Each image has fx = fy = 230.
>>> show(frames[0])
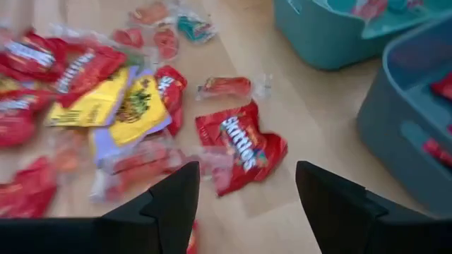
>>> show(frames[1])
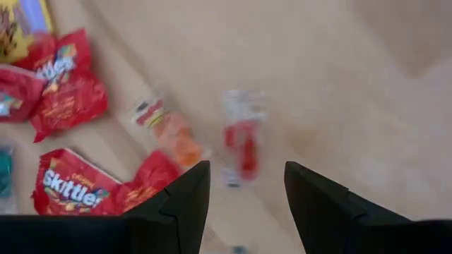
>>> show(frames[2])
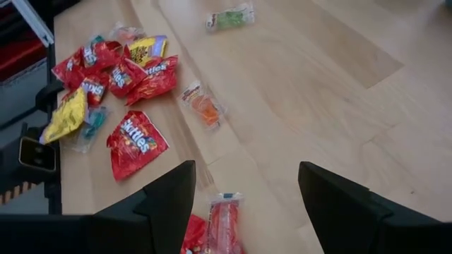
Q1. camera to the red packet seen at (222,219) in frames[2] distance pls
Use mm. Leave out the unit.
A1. 208

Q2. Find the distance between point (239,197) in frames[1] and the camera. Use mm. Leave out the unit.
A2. 183

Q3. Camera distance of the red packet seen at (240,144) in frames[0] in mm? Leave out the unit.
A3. 200

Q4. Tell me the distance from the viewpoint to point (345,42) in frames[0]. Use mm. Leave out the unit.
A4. 203

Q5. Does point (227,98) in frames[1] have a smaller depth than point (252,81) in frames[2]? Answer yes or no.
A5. yes

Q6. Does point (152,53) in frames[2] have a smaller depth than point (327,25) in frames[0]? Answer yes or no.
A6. no

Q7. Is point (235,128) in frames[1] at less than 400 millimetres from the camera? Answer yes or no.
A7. yes

